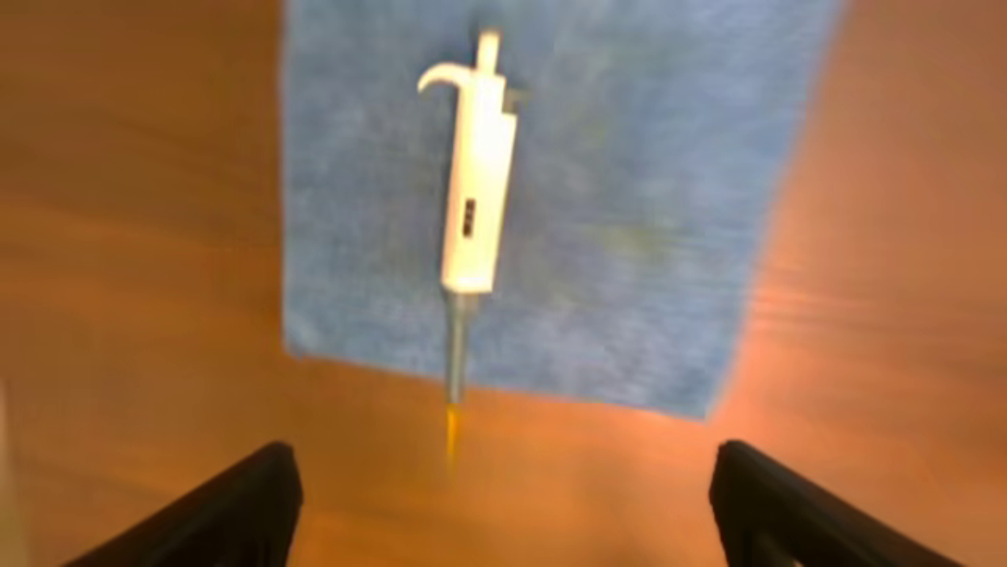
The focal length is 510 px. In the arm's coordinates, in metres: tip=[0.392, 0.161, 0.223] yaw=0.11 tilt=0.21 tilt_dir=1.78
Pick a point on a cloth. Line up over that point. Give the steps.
Cloth: pixel (666, 81)
Spot straight below the gripper: (525, 250)
Gap right in the image ≈ 0.077 m
Gap up in the image ≈ 0.098 m
Image right, in the arm's axes = (cos(yaw), sin(yaw)) = (cos(0.11), sin(0.11)) = (0.994, 0.110)
Image up, in the arm's axes = (-sin(yaw), cos(yaw)) = (-0.110, 0.994)
Move = gap right × image right + gap up × image up = 0.077 × (0.994, 0.110) + 0.098 × (-0.110, 0.994) = (0.066, 0.106) m
Goal = tip + move = (0.392, 0.161) + (0.066, 0.106) = (0.458, 0.267) m
Distance to move = √(0.066² + 0.106²) = 0.125 m
Lined up already (within 0.02 m)? 0.125 ≥ 0.02, so no
